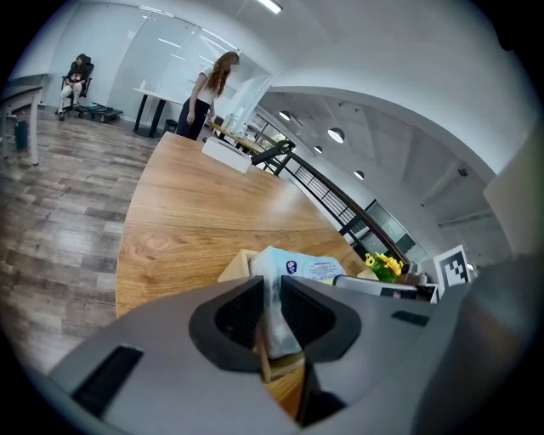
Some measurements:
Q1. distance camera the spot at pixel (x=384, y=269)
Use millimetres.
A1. That's 365mm.

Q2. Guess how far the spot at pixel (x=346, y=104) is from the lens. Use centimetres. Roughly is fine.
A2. I'd estimate 291cm.

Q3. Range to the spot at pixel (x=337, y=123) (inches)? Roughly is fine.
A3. About 161in.

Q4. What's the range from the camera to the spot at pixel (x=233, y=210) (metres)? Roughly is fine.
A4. About 0.31m from the camera.

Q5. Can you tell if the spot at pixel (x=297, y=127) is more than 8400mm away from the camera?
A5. no

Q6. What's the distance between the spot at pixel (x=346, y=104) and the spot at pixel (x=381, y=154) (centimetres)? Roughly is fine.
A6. Best guess: 232cm.

